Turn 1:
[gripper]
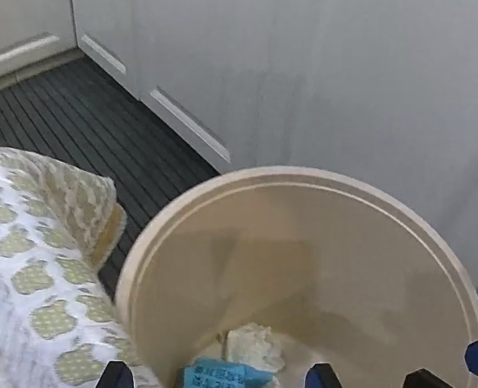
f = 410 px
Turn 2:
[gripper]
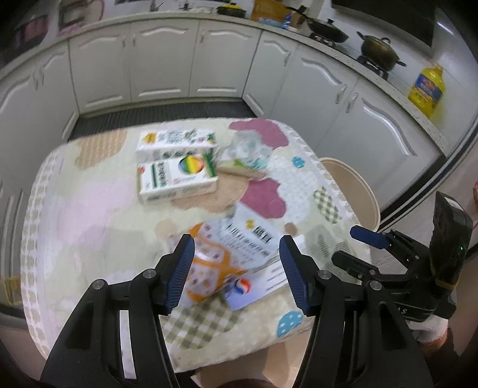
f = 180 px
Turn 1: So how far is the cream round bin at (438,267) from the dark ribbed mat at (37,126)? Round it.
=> 1.07 metres
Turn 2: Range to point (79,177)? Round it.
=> 0.22 metres
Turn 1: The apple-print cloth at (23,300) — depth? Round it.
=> 0.17 metres
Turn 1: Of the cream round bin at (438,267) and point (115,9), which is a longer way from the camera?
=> Point (115,9)
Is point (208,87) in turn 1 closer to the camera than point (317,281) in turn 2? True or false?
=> False
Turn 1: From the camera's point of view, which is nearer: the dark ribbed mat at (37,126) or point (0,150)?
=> Point (0,150)
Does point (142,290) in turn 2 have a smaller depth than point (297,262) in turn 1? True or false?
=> True
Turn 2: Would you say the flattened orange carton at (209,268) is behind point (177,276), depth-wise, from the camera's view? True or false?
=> True
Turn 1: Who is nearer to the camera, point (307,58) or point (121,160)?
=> Point (307,58)
